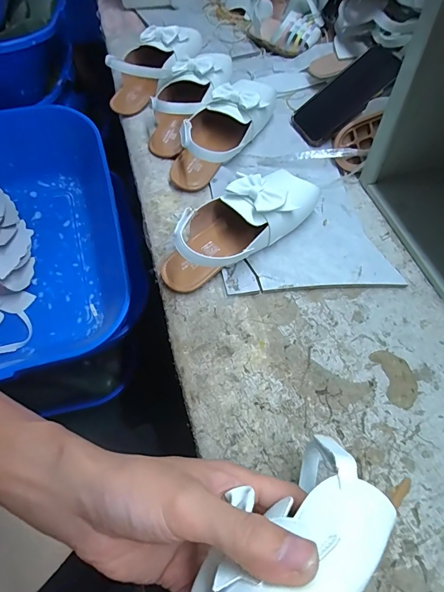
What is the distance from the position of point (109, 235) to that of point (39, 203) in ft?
0.727

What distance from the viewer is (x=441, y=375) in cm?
35.9

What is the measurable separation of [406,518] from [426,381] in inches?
4.98

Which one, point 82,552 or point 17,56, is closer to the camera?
point 82,552

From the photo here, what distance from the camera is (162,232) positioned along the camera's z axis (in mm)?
457

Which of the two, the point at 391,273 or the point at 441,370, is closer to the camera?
the point at 441,370

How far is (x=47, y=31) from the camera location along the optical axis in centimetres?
73.2

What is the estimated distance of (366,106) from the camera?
18.50 inches

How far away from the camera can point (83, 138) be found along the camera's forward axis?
2.761 ft

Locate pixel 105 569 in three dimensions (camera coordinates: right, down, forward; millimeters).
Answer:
(-65, 151, 197)

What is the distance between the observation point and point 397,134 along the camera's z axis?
0.410 metres

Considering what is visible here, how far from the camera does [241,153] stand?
50.8 centimetres

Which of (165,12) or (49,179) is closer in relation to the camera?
(165,12)

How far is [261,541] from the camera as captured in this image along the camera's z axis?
0.520 ft

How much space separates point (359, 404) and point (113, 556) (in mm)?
251

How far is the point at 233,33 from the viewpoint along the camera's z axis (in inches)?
26.24

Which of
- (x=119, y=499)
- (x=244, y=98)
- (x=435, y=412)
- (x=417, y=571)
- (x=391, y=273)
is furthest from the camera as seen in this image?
(x=244, y=98)

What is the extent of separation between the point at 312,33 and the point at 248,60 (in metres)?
0.113

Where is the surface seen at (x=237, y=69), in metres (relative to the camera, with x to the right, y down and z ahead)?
(0.026, -0.389, 0.611)

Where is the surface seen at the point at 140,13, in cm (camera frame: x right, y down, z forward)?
(-16.7, -57.8, 72.8)

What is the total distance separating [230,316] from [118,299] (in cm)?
47.1

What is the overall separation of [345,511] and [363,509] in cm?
1.1

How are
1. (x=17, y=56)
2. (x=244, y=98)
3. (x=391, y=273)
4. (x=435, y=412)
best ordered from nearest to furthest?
(x=435, y=412) → (x=391, y=273) → (x=244, y=98) → (x=17, y=56)
